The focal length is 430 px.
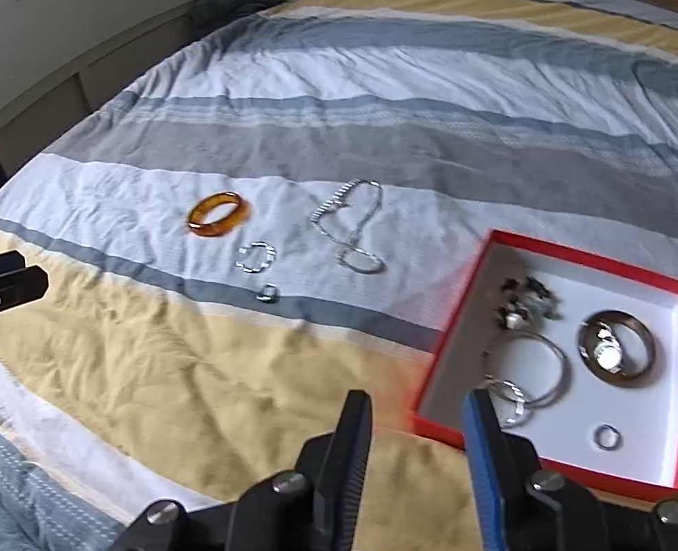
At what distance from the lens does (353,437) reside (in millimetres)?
94

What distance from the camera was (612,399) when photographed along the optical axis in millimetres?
278

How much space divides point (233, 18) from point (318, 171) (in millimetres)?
1575

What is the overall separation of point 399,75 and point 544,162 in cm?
38.5

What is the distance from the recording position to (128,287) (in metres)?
0.446

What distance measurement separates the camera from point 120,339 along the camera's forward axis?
39.3cm

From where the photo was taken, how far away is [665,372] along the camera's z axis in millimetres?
278

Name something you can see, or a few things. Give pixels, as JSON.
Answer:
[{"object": "silver chain necklace", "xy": [350, 228]}, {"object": "small silver bracelet", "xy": [255, 256]}, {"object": "silver ring", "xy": [269, 294]}, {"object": "amber bangle", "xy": [218, 214]}]

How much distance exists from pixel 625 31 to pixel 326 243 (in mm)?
1293

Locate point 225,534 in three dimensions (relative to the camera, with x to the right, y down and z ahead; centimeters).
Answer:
(-2.4, 4.8, 6.9)

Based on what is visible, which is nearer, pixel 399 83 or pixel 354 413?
pixel 354 413

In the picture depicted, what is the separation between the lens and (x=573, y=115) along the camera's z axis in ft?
1.980

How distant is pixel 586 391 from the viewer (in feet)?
0.948

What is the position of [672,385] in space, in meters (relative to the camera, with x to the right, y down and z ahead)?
(0.277, 0.093, 0.267)

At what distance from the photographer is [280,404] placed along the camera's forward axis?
32.0cm

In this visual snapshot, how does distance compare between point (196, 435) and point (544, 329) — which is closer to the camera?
point (196, 435)

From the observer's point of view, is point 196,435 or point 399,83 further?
point 399,83

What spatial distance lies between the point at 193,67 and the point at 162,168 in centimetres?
54.6
